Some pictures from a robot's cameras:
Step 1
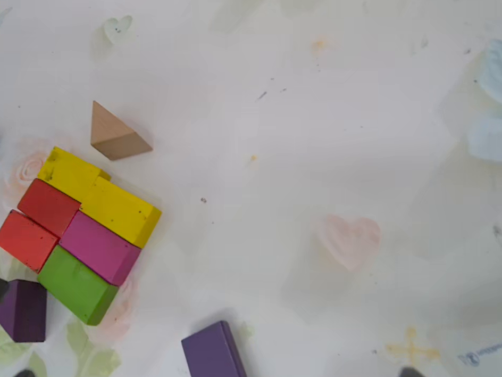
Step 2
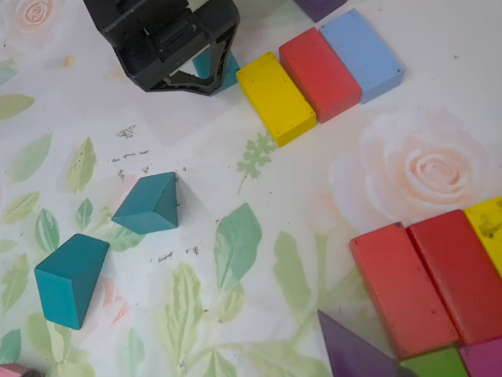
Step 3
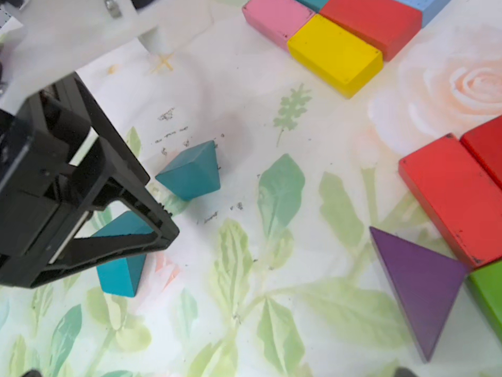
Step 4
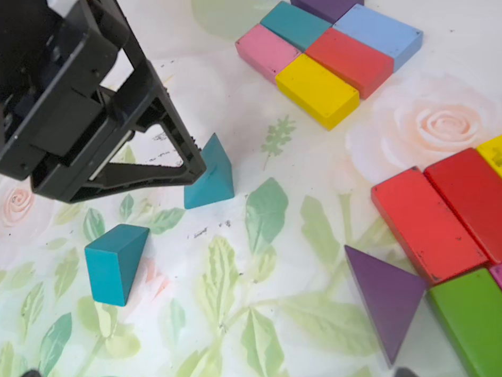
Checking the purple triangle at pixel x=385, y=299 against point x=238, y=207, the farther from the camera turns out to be point x=238, y=207.
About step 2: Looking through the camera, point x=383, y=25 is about 26.8 centimeters away.
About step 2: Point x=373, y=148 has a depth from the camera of 24.0 centimeters.
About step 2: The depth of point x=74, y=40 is 31.5 centimeters.
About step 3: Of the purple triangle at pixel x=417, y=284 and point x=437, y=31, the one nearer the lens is the purple triangle at pixel x=417, y=284.
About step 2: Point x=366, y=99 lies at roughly 24.8 centimeters from the camera.
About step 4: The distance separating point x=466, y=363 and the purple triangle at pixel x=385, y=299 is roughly 4.4 centimeters.
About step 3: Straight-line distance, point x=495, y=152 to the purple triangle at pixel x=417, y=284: 7.6 centimeters.
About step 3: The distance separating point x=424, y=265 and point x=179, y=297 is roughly 14.2 centimeters.
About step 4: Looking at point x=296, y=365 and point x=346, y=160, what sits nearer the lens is point x=296, y=365.
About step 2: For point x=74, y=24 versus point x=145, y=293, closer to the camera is point x=145, y=293.
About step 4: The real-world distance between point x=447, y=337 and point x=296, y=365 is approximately 7.9 centimeters.
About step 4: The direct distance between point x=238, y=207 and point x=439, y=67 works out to 17.0 centimeters.
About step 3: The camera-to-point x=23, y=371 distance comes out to 24.7 centimeters.
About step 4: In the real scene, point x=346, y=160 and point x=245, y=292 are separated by 10.8 centimeters, point to point.
